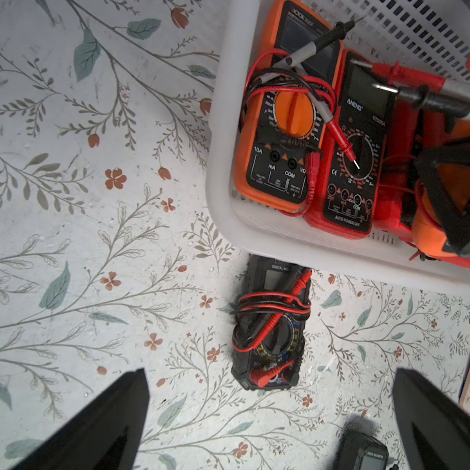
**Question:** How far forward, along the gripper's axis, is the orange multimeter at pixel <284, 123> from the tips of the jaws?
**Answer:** about 19.5 centimeters

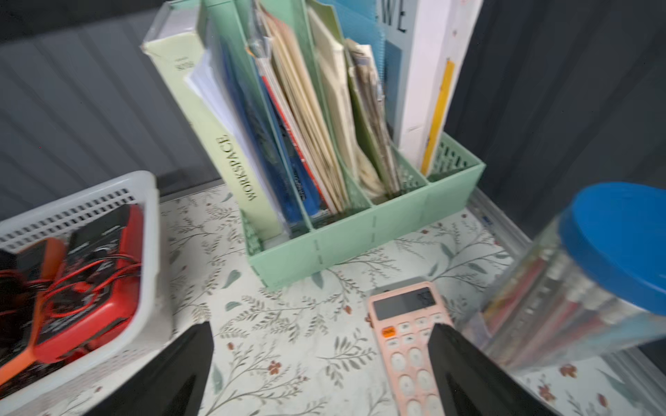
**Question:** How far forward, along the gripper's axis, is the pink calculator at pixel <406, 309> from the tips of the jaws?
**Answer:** about 14.6 centimeters

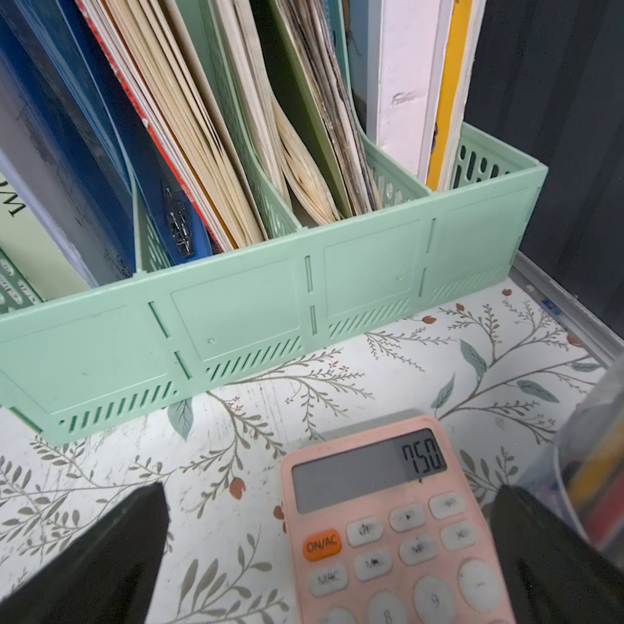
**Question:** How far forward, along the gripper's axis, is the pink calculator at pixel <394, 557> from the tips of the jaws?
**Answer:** about 3.1 centimeters

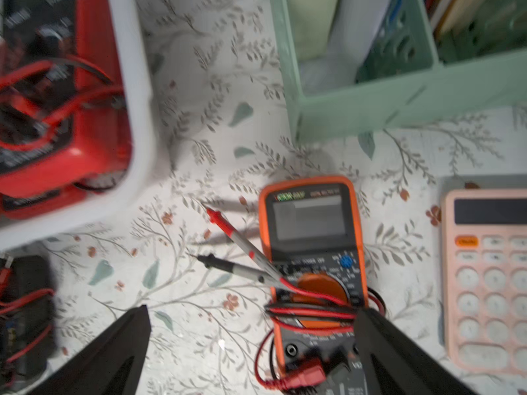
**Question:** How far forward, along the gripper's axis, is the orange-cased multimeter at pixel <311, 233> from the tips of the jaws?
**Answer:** about 9.4 centimeters

